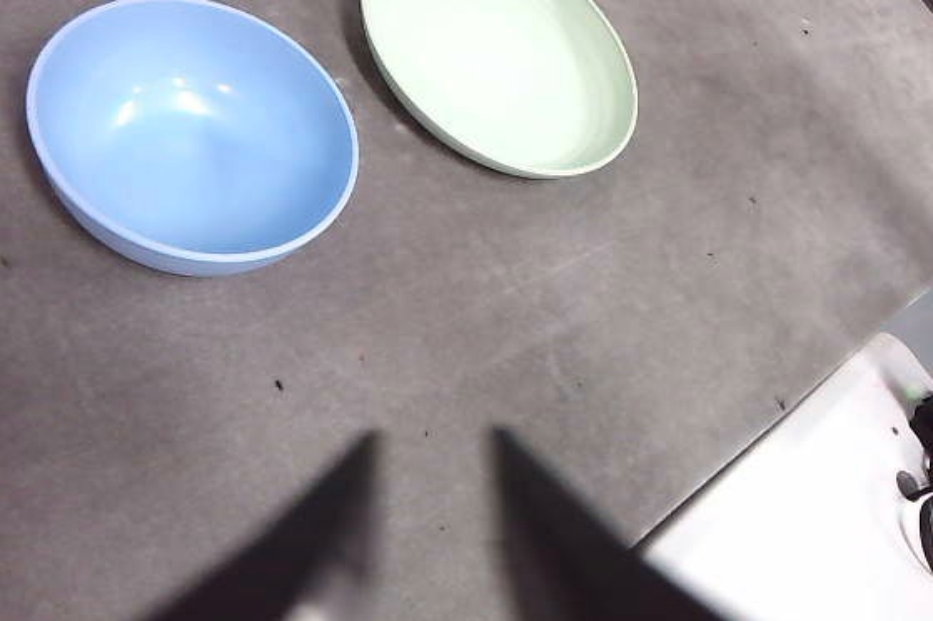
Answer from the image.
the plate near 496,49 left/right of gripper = right
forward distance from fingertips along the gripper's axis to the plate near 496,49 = 425 mm
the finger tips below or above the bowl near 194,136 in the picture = below
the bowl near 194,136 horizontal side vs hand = left
